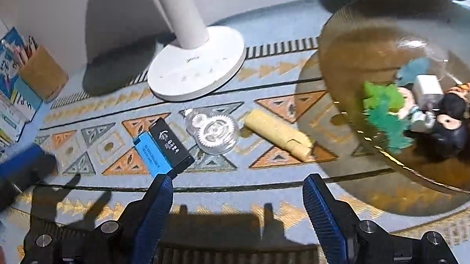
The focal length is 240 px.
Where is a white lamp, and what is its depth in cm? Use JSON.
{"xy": [193, 69], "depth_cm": 33.6}
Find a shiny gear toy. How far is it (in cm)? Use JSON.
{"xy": [215, 134], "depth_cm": 25.8}
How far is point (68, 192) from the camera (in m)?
0.283
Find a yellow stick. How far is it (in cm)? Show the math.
Location: (278, 134)
Endpoints: (272, 143), (285, 122)
Span in pixels = sqrt((285 - 272)^2 + (143 - 122)^2) = 25 px
Real span: about 2.5 cm
Depth = focal length * real span / span in pixels = 240 * 2.5 / 25 = 24.0 cm
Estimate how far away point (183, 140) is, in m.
0.284
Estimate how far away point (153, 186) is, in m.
0.104
